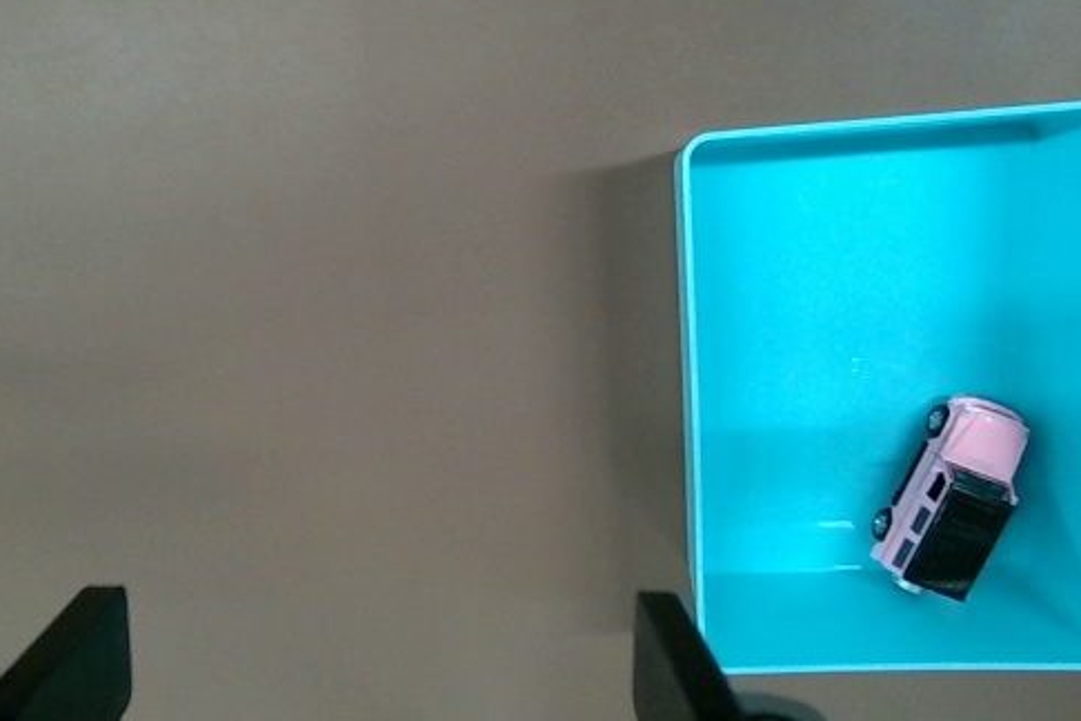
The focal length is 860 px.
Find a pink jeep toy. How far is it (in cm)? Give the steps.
Pixel: (955, 504)
Endpoints: (903, 588), (1001, 405)
Span in pixels = √((1001 - 903)² + (588 - 405)²) = 208 px
Physical span ≈ 13.1 cm
Distance from the camera = focal length · physical span / span in pixels = 860 · 13.1 / 208 = 54.2 cm
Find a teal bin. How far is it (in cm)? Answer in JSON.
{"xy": [879, 270], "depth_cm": 55.8}
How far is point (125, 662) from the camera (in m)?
0.149
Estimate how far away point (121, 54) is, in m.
0.583
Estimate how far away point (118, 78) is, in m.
0.586
